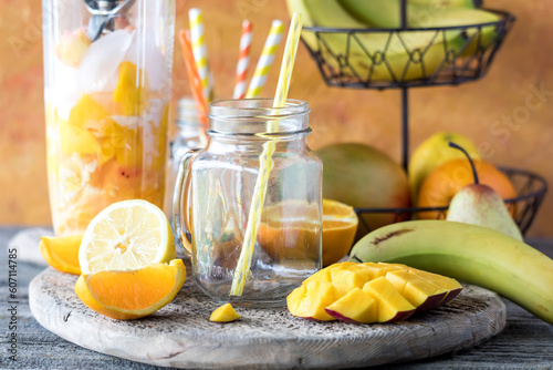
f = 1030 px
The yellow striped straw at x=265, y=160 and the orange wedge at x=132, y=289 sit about 0.124 meters from each other.
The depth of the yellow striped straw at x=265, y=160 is 0.699 meters.
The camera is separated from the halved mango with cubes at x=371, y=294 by 0.660 meters.
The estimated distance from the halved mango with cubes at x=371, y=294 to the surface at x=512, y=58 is 0.456 meters.
